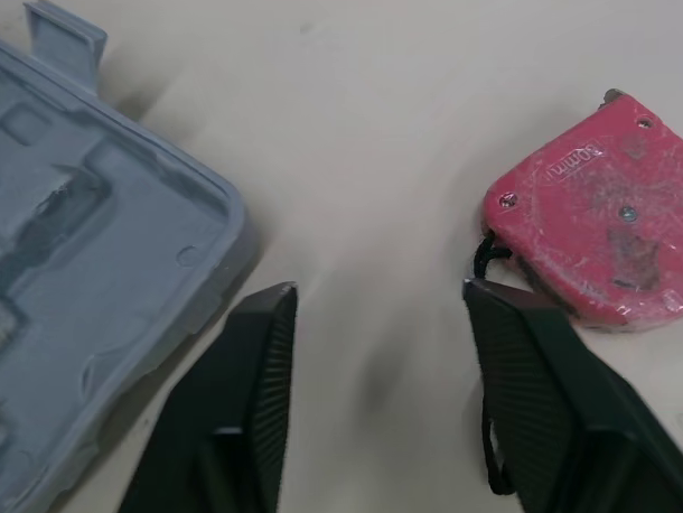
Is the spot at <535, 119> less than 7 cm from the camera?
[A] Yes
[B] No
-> [B]
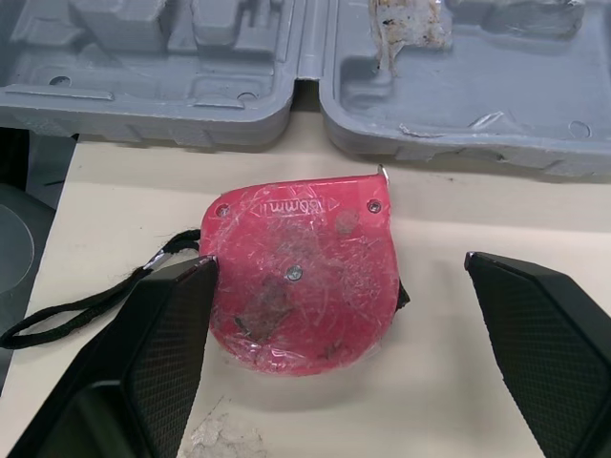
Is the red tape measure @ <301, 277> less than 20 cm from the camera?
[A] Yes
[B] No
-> [A]
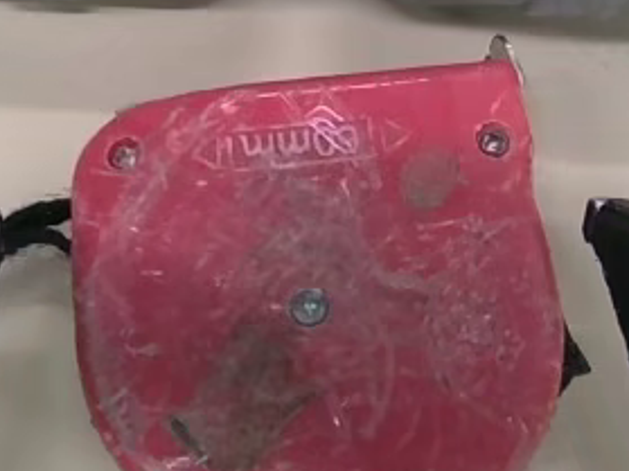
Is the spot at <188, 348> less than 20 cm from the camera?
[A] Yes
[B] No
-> [A]
